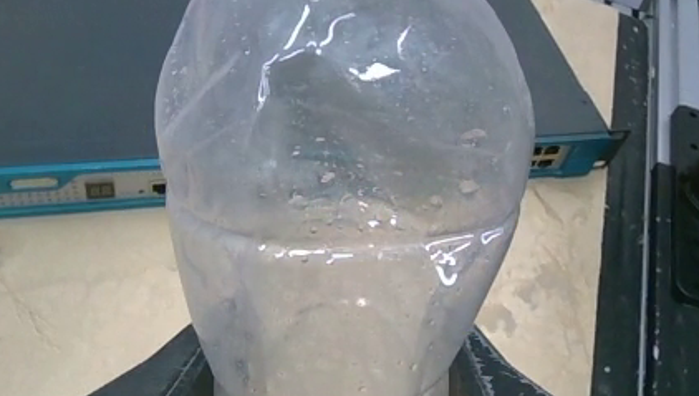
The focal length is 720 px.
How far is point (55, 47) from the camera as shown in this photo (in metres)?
0.465

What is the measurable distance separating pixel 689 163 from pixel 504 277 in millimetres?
195

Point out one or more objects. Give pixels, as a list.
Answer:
- clear bottle (347, 183)

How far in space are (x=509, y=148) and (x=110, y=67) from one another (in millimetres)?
408

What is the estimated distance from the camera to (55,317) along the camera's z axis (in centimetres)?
39.6

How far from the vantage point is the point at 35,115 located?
1.403 ft

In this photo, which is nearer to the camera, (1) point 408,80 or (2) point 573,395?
(1) point 408,80

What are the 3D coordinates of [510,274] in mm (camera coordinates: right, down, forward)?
(106, 50, 465)

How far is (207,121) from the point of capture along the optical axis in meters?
0.097

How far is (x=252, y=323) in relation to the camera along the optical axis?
98 mm

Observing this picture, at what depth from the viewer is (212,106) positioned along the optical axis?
0.097 meters

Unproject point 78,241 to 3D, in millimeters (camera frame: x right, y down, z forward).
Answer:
(-160, 25, 428)

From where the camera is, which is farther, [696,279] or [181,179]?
[696,279]

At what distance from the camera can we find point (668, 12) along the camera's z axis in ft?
2.278

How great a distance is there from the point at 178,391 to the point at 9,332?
33.1cm

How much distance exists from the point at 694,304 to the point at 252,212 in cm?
44.7

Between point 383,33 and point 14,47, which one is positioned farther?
point 14,47

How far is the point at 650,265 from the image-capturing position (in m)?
0.487
